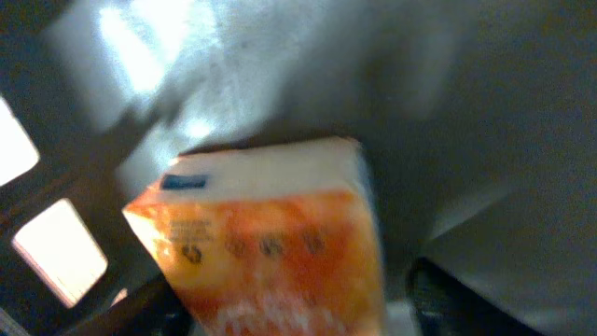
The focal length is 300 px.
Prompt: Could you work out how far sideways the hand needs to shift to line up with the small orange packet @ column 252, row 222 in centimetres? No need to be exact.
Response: 1cm to the left

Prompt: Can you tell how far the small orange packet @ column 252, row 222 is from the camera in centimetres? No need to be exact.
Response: about 6cm

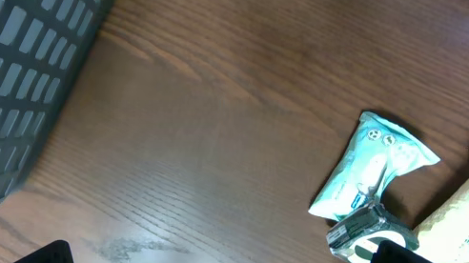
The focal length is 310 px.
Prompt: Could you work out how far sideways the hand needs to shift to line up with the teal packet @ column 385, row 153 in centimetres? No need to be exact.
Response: 17cm to the right

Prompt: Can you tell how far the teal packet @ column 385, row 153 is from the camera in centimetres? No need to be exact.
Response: about 31cm

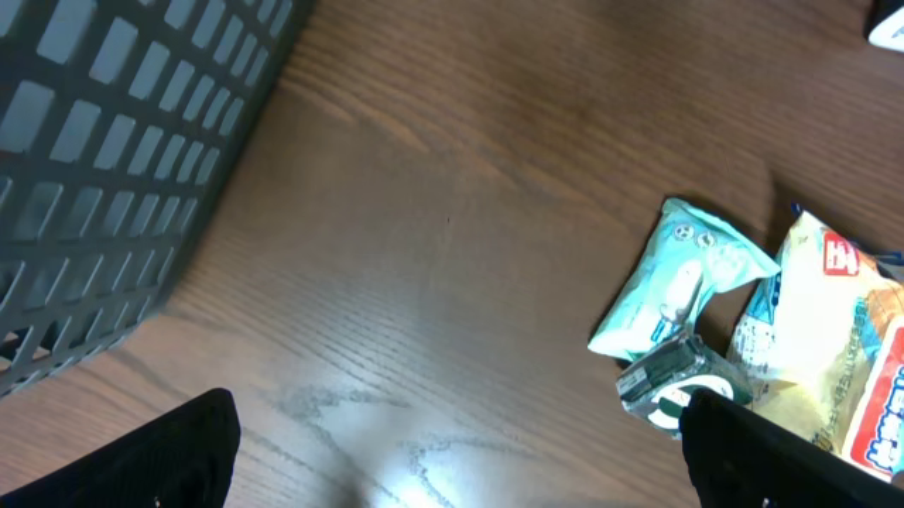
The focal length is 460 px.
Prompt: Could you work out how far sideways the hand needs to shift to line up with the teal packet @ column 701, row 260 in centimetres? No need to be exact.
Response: 17cm to the right

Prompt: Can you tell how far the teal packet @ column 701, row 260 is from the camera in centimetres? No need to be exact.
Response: about 31cm

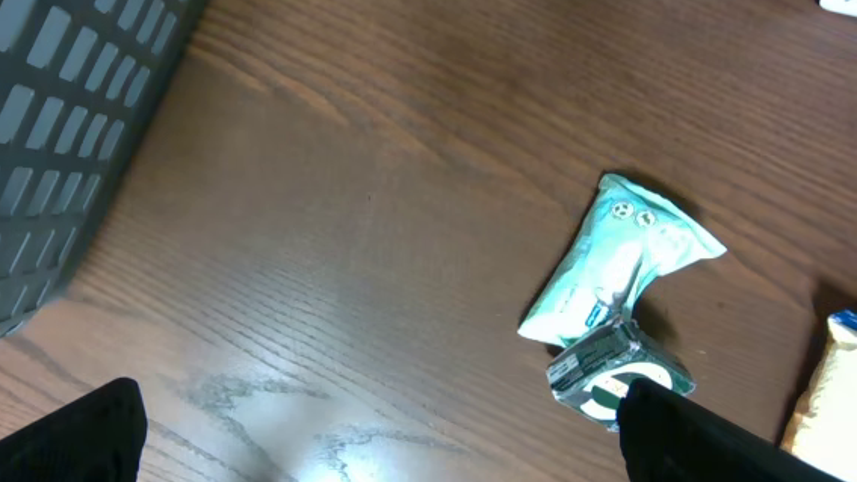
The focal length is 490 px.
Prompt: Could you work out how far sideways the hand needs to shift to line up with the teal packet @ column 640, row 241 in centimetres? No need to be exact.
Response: 17cm to the right

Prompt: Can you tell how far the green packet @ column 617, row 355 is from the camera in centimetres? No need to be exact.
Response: about 29cm

